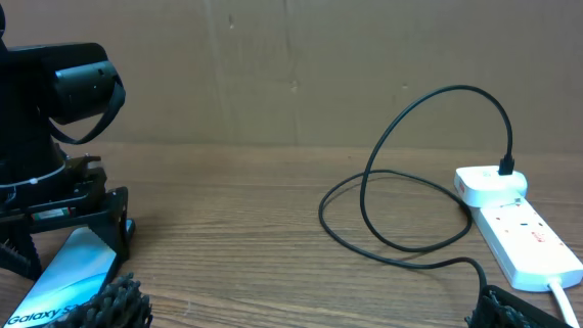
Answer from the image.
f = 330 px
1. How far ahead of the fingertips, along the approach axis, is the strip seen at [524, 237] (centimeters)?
approximately 20.5 centimeters
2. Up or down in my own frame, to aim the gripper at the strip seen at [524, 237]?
down
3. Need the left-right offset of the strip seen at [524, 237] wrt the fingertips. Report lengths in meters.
right 0.206 meters
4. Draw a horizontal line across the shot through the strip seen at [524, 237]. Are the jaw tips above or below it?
below
